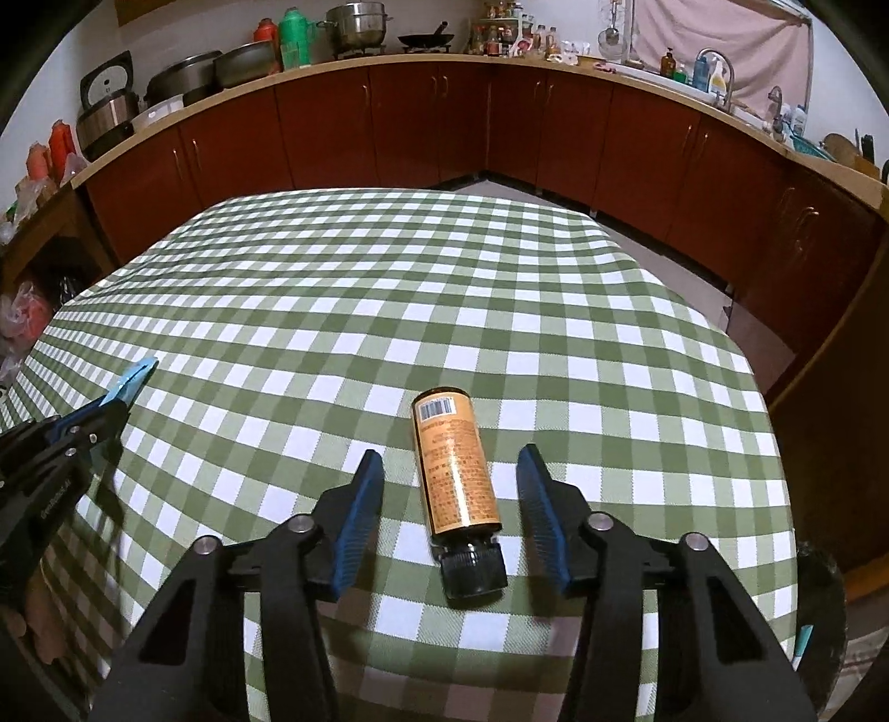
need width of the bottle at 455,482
About 21 millimetres, judging by the image.
